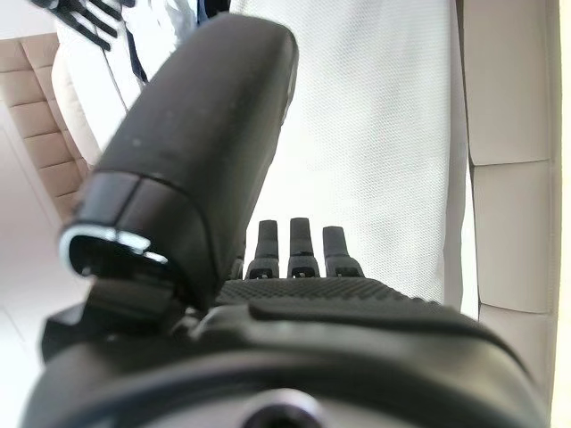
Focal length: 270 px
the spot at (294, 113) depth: 35.3 cm
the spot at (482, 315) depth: 47.7 cm
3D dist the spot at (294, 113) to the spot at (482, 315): 48.2 cm
